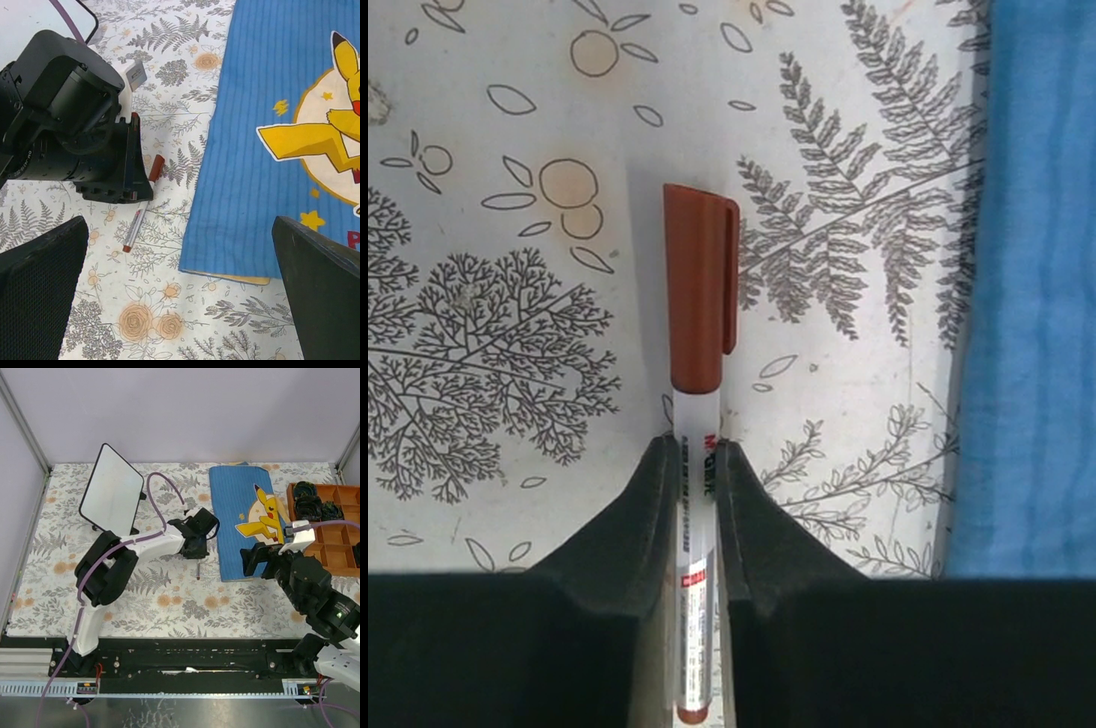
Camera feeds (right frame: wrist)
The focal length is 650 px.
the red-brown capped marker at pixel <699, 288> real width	1.4 centimetres
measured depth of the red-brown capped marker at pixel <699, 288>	13.0 centimetres
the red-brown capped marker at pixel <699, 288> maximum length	4.2 centimetres
